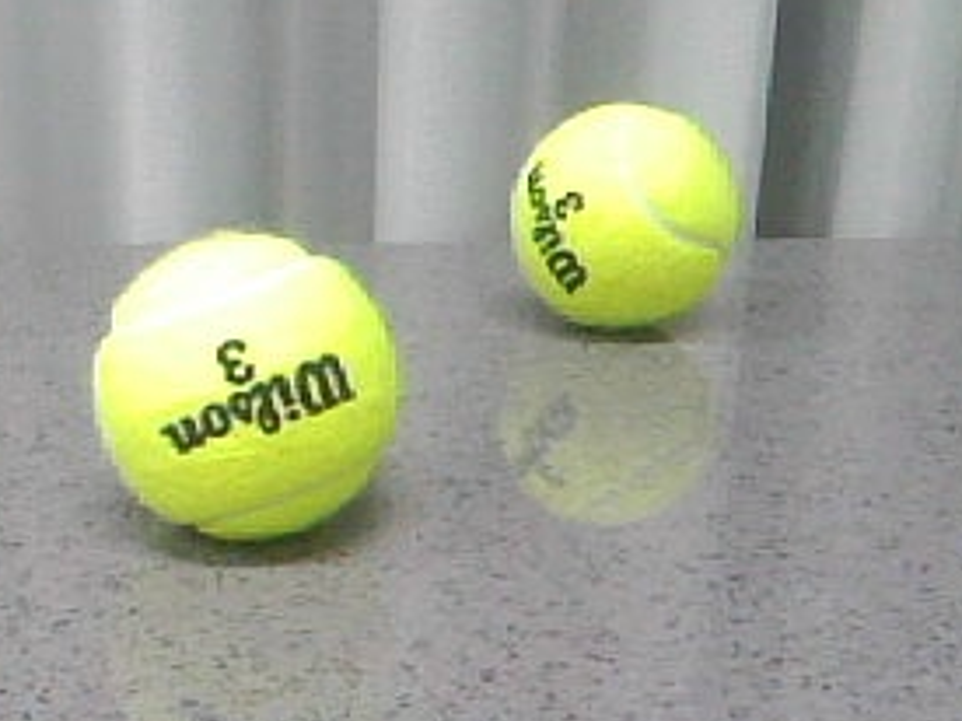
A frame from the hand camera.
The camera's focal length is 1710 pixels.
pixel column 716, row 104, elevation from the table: 4.6 centimeters
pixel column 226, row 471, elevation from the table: 2.4 centimeters
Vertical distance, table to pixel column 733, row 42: 6.8 centimeters
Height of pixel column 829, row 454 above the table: 0.0 centimeters
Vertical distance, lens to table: 15.6 centimeters
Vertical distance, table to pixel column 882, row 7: 7.8 centimeters
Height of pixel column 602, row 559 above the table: 0.0 centimeters
